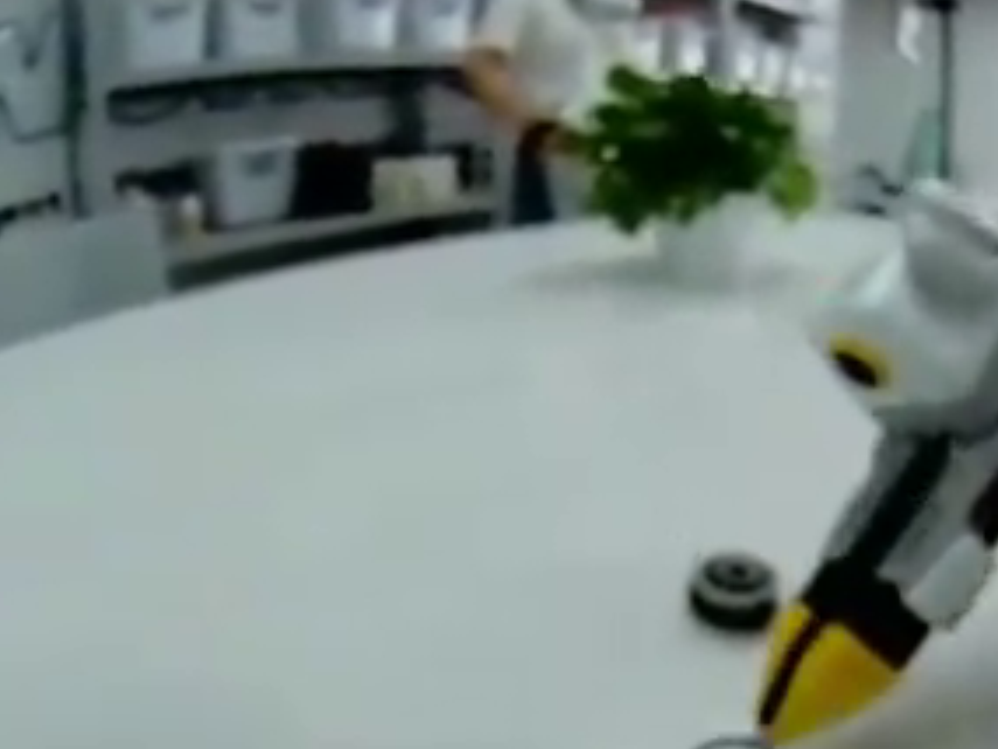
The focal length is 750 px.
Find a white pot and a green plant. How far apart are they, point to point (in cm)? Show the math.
White pot: at (702, 253), depth ≈ 96.3 cm
Green plant: at (670, 145), depth ≈ 88.0 cm
Difference across the image ≈ 13.2 cm
Depth difference = 96.3 - 88.0 = 8.3 cm
Straight-line distance = √(difference across the image² + depth difference²) = √(13.2² + 8.3²) = 15.6 cm
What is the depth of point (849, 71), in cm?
455.7
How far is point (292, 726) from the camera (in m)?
0.27
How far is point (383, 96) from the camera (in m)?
2.74
